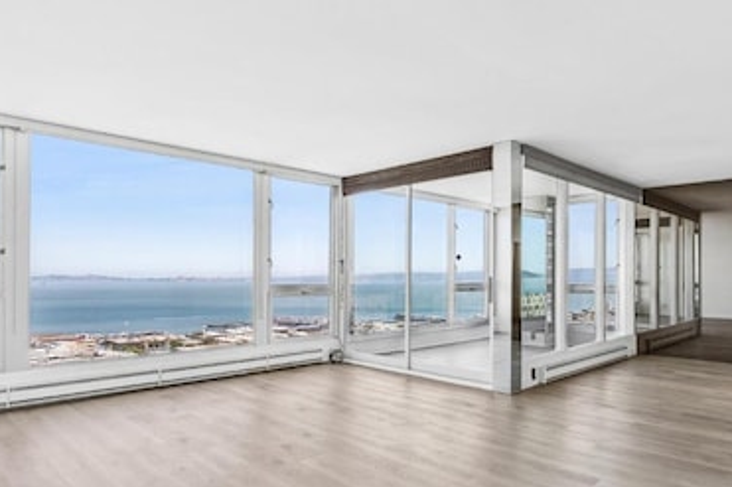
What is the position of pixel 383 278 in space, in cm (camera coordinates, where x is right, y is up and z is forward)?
(28, -51, 708)

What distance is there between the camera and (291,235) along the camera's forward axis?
271 inches

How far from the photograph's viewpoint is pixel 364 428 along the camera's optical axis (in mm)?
3961

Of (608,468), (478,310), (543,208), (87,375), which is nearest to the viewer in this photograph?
(608,468)

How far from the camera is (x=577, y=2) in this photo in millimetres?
2595

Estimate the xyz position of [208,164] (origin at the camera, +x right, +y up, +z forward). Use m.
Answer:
(-1.78, 0.88, 6.17)

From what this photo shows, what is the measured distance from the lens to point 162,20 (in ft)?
9.84

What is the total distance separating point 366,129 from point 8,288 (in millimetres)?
3510

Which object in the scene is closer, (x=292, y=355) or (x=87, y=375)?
(x=87, y=375)

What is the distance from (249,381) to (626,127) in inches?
184

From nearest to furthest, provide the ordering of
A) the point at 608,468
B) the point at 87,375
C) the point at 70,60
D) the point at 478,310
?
1. the point at 608,468
2. the point at 70,60
3. the point at 87,375
4. the point at 478,310

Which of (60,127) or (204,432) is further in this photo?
(60,127)

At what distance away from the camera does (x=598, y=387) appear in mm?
5287

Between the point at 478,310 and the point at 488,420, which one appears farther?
the point at 478,310

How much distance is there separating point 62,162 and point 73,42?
2.32 meters

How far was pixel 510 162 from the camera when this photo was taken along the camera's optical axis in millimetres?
5178

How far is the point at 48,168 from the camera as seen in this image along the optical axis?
17.0 feet

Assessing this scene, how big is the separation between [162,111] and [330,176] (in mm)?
2902

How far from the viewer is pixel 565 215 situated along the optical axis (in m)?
6.20

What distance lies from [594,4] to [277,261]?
16.1 feet

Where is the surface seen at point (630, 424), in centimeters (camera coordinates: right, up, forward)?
(215, -147, 391)

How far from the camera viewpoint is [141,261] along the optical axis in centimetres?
594

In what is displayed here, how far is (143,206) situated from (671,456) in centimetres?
554
